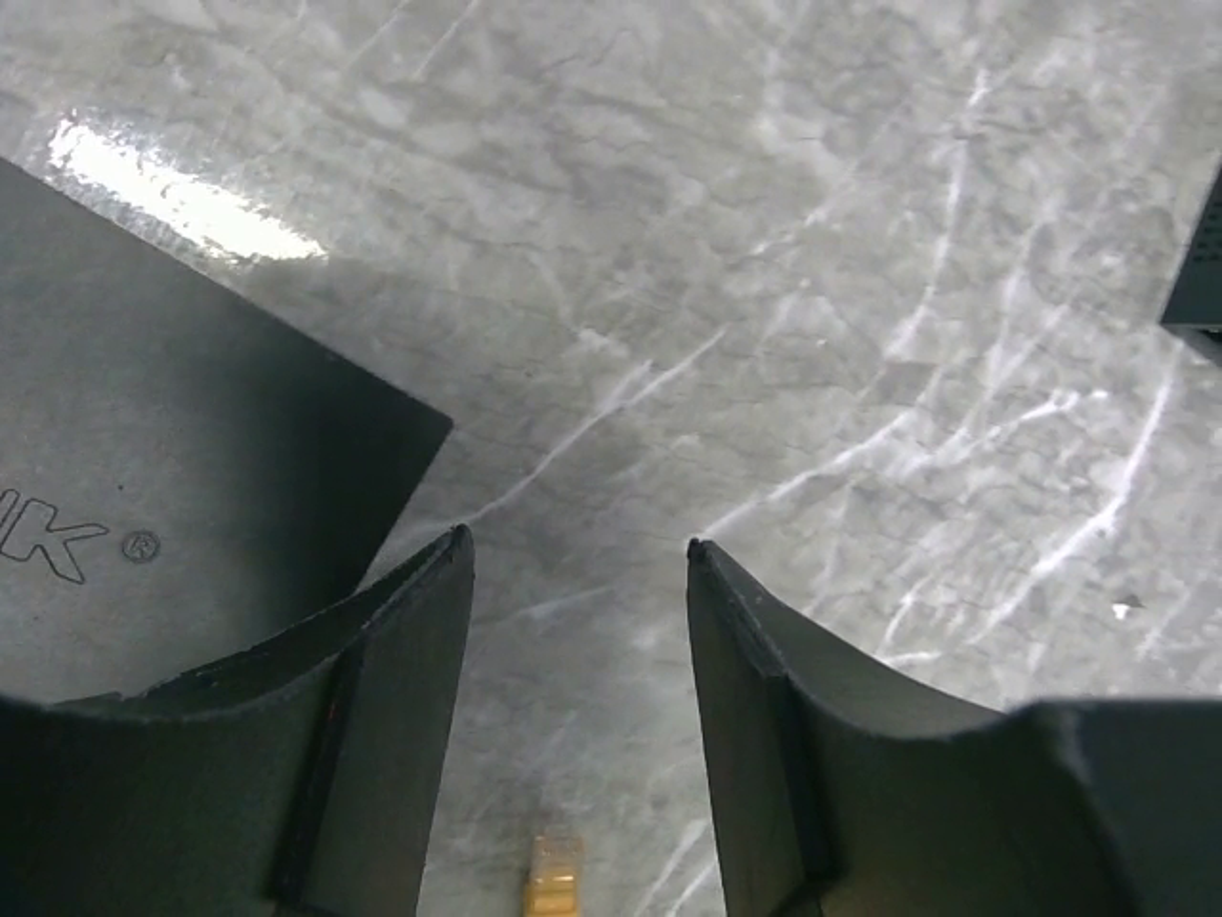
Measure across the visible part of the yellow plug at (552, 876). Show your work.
True size ≈ 1.3 cm
Endpoints: (530, 875), (580, 878)
Size in pixels = sqrt((580 - 530)^2 + (878 - 875)^2) = 50 px
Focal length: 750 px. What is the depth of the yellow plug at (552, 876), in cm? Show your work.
Distance = focal length * true size / size in pixels = 750 * 1.3 / 50 = 19.5 cm
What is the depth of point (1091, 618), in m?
0.275
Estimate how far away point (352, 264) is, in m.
0.154
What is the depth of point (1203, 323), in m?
0.247
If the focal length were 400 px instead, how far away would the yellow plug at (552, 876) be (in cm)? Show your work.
Distance = focal length * true size / size in pixels = 400 * 1.3 / 50 = 10.4 cm
